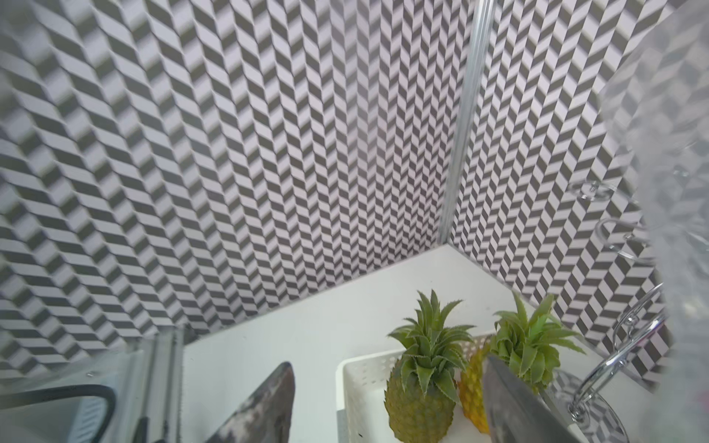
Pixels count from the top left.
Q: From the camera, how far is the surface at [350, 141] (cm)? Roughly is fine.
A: 52 centimeters.
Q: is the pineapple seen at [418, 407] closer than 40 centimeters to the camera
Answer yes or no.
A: Yes.
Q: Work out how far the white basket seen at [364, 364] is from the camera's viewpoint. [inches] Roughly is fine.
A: 15 inches.
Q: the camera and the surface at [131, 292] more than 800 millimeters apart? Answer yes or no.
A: No.
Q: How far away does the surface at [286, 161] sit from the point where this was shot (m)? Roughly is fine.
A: 0.47 meters.
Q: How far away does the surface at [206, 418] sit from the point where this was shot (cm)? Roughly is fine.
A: 38 centimeters.
